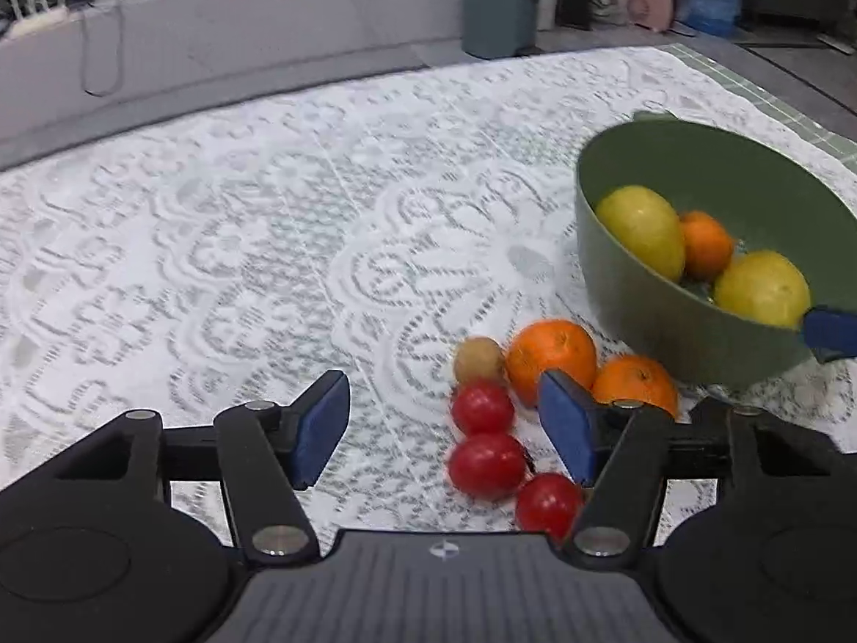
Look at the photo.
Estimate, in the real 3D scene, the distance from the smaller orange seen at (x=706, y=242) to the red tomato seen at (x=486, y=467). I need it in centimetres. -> 20.6 centimetres
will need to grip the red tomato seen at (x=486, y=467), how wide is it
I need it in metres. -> 0.035 metres
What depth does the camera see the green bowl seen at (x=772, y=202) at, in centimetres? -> 33.9 centimetres
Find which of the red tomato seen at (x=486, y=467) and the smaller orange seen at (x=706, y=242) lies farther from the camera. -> The smaller orange
